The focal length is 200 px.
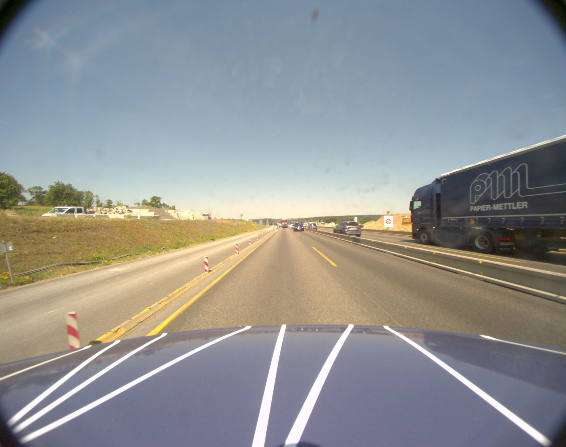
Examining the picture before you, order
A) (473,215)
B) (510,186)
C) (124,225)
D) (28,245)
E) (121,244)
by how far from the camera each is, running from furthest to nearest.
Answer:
1. (124,225)
2. (121,244)
3. (28,245)
4. (473,215)
5. (510,186)

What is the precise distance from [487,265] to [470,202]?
348cm

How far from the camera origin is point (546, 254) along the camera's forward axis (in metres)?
7.98

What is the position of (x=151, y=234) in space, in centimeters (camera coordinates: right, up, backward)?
(-1214, -79, -1823)

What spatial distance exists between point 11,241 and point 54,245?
1.47m

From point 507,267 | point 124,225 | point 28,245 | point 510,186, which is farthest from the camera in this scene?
point 124,225

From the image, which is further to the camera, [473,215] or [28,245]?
[28,245]

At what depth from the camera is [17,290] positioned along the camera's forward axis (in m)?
5.99

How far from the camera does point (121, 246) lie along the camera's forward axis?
14.0m

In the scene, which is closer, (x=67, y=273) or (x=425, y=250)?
(x=67, y=273)

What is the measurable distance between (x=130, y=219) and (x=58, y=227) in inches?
339

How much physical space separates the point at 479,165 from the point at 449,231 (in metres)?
3.64

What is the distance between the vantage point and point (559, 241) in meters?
7.28

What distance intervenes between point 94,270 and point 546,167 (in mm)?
17668

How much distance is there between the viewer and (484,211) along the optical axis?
853 centimetres

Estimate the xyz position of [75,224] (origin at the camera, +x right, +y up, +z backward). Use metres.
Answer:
(-13.80, 0.08, -13.12)

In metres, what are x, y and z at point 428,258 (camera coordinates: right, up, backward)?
(4.77, -1.09, -6.57)

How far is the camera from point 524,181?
23.3 feet

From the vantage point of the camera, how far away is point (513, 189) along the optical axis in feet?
24.5

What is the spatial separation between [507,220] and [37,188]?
419ft

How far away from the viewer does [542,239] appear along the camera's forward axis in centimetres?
705

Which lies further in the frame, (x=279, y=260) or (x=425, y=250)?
(x=425, y=250)

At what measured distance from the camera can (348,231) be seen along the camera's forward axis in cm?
1817
